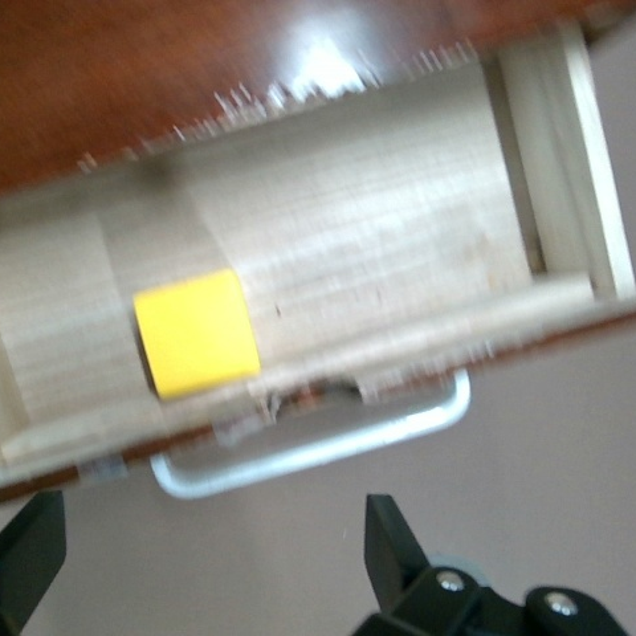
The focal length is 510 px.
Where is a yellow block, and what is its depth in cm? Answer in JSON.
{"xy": [195, 333], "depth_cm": 24.9}
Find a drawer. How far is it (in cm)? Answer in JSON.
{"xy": [384, 253], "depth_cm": 28.2}
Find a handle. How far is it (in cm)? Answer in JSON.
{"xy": [319, 455], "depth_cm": 27.0}
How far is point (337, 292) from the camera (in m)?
0.28
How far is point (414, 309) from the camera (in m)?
0.28
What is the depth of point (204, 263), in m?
0.28
